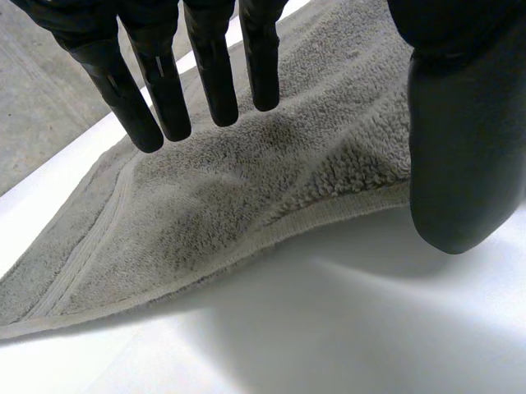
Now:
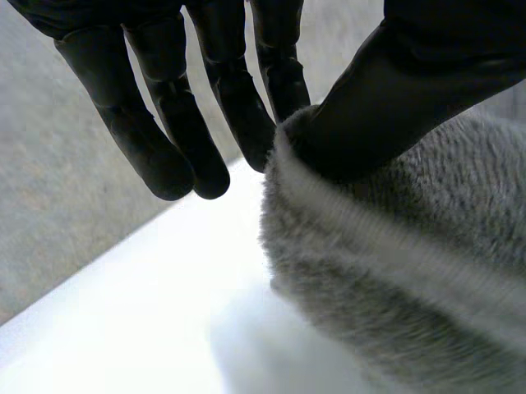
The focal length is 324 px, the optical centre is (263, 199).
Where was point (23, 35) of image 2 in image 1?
out of view
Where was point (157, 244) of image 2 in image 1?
[3, 213]
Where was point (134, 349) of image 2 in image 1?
out of view
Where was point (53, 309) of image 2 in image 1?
out of view
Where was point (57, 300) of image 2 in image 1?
out of view
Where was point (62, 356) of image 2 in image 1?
out of view
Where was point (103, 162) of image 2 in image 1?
out of view
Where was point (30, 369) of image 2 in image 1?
out of view
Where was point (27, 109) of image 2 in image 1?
out of view
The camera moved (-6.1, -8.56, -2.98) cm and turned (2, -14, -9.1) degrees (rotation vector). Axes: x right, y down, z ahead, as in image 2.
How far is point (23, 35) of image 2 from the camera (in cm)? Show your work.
In image 1: out of view, so can't triangulate
Depth by eye ~ 49.6 cm
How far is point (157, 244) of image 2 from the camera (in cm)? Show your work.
In image 1: (3, 213)
Lens distortion: small
With the camera's turn undone = (3, 213) rotated by (-2, 14, 9.1) degrees = (113, 192)
Parallax in y = 192 - 244 = -52 px
Pixels from centre = 192 - 199 = -7 px
Depth = (focal length * move down - pixels from centre * move ahead) / parallax = (324 * (-8.56) - (-7) * (-2.98)) / (-52) = (-2773.44 - 20.86) / (-52) = -2794.3 / (-52) = 53.7 cm
